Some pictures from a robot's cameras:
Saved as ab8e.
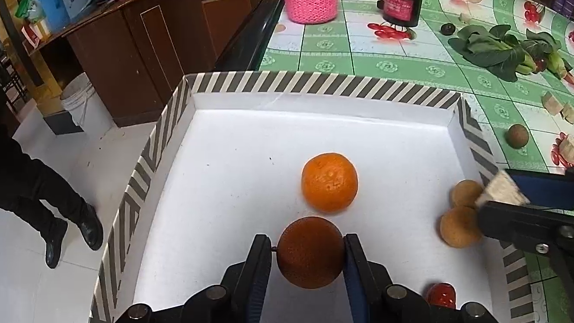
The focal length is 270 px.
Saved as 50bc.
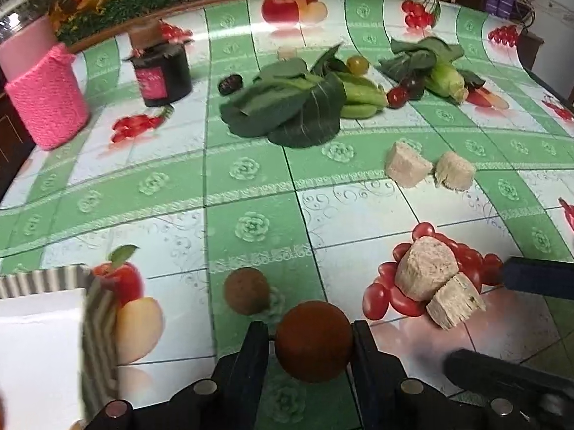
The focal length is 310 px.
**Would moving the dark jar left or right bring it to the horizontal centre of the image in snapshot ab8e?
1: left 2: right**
1

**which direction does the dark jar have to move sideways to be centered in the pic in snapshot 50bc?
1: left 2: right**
2

